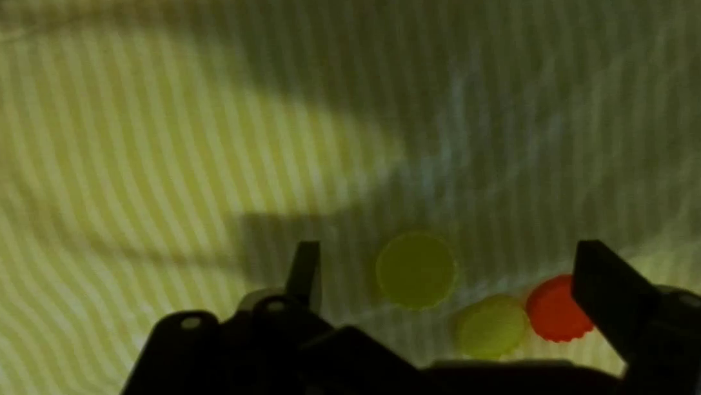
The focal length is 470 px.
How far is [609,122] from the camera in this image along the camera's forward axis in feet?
0.56

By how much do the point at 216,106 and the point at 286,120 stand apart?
0.02 meters

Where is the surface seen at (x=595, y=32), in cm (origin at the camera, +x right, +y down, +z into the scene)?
(8.4, -5.7, 16.0)

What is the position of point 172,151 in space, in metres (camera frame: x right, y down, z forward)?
(-0.063, -0.016, 0.171)

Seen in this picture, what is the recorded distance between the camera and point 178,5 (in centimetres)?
15.6

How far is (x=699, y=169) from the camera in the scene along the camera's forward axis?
0.18m

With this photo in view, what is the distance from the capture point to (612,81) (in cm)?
16.5

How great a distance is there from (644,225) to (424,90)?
105 mm

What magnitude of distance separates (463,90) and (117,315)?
16.2 cm

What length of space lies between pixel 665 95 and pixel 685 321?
0.10m

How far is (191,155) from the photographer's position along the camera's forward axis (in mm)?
171

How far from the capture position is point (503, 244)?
0.19 metres

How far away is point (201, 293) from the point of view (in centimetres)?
19.2

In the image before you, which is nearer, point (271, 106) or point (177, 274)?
point (271, 106)

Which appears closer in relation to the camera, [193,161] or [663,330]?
[663,330]

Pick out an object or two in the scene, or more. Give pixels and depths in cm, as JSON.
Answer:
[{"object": "red disc", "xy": [558, 308], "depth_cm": 19.7}, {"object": "yellow disc", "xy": [416, 270], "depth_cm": 18.3}]

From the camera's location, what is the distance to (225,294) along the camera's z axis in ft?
0.63
